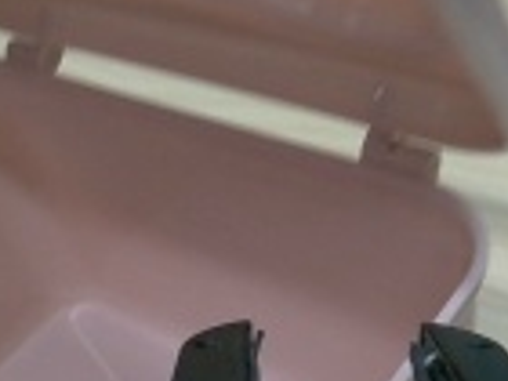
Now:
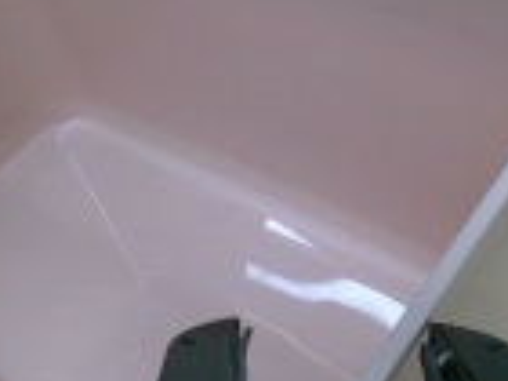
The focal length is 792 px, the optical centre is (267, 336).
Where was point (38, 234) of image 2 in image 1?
out of view
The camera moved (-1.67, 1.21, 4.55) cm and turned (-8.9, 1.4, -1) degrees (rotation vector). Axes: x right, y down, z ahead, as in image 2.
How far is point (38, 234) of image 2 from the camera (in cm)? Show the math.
In image 1: out of view, so can't triangulate
Depth by eye: about 28.9 cm
